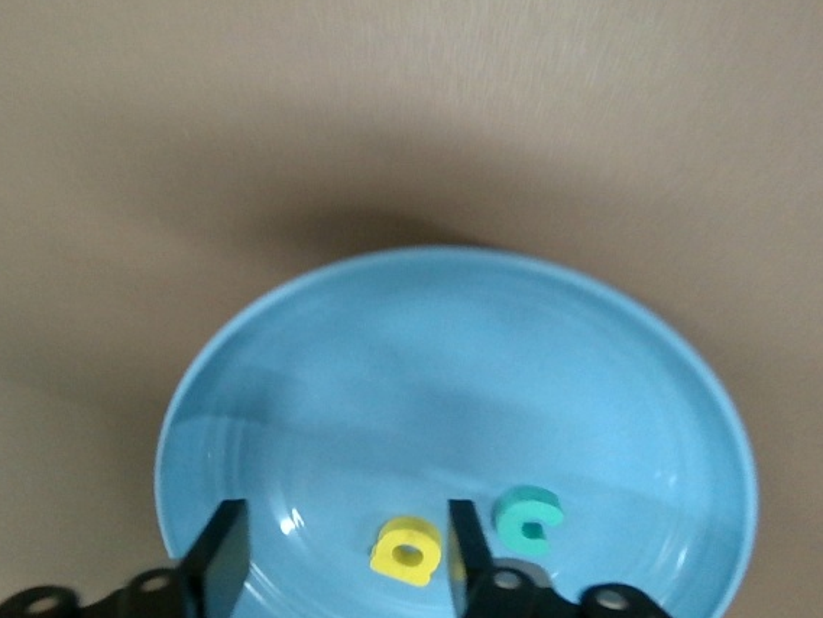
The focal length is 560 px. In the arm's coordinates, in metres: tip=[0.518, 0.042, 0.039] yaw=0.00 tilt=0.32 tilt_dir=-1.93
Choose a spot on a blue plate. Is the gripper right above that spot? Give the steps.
Blue plate: at (401, 381)
Spot straight below the gripper: (366, 440)
Error right in the picture: about 0.013 m
Error up in the picture: about 0.025 m
Picture right, in the arm's axes = (cos(yaw), sin(yaw)) = (cos(0.00), sin(0.00)) = (1.000, 0.000)
Picture up, in the arm's axes = (-sin(yaw), cos(yaw)) = (0.000, 1.000)
Move = error right * picture right + error up * picture up = 0.013 * (1.000, 0.000) + 0.025 * (0.000, 1.000) = (0.013, 0.025) m
Goal = tip + move = (0.518, 0.042) + (0.013, 0.025) = (0.531, 0.067) m
Length of the move = sqrt(0.013^2 + 0.025^2) = 0.028 m
Lined up (within 0.02 m)? 0.028 >= 0.02, so no
